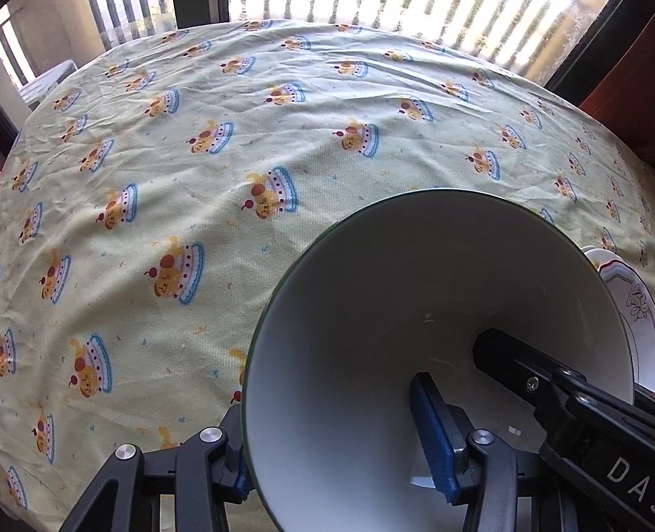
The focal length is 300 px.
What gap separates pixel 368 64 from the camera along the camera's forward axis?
267mm

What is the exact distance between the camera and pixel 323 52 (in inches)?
10.59

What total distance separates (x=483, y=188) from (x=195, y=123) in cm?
24.2

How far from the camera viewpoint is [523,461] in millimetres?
55

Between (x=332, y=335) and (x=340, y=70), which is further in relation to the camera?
(x=340, y=70)

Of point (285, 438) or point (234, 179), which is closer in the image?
point (285, 438)

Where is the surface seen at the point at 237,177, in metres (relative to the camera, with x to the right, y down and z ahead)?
(-0.061, -0.061, 0.193)

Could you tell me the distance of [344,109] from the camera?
0.758 feet

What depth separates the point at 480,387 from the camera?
0.109m

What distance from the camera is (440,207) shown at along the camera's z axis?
9.3 centimetres

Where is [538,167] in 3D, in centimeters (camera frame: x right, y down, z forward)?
(21.6, -11.1, 24.6)

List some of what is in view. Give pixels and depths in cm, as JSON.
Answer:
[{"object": "pale yellow cloth", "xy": [193, 178], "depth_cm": 19.1}]

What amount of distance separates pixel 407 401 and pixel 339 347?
40 millimetres

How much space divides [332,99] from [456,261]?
0.201 m

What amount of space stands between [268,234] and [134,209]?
10.3cm

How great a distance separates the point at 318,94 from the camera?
0.776 feet

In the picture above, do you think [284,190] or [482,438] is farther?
[284,190]

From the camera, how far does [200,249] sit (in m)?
0.171
